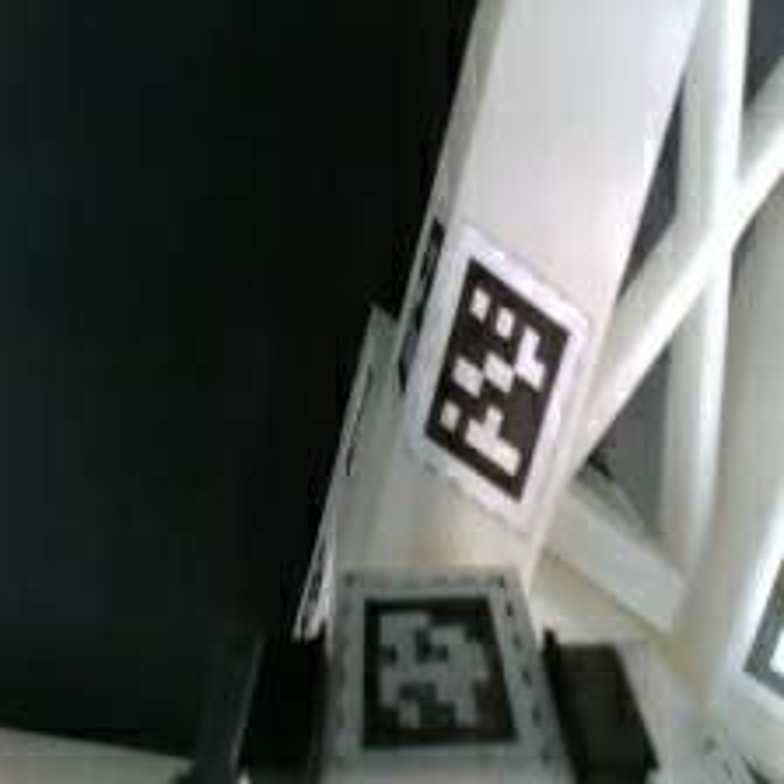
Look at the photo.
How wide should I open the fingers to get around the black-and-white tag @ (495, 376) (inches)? 1.0
